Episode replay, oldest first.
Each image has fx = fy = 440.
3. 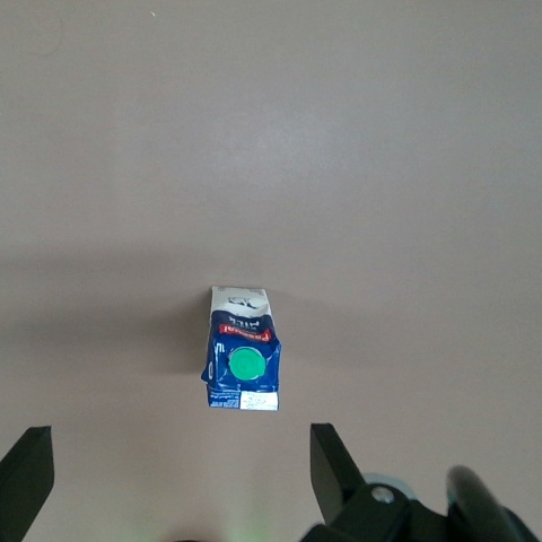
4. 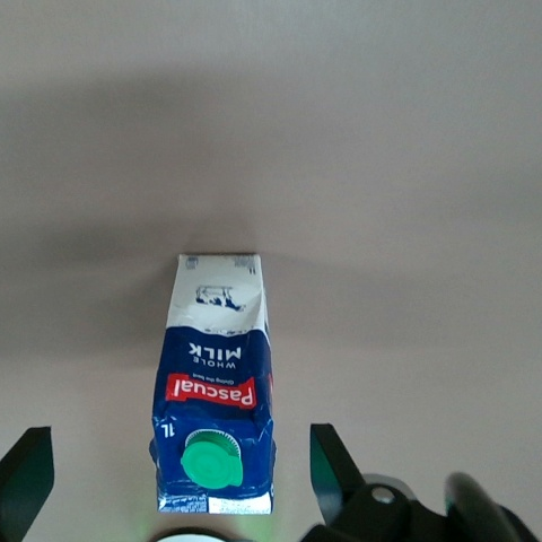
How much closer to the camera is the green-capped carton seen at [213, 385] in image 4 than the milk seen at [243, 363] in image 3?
16.0 centimetres

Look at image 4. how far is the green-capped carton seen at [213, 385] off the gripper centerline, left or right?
right 1.4 centimetres

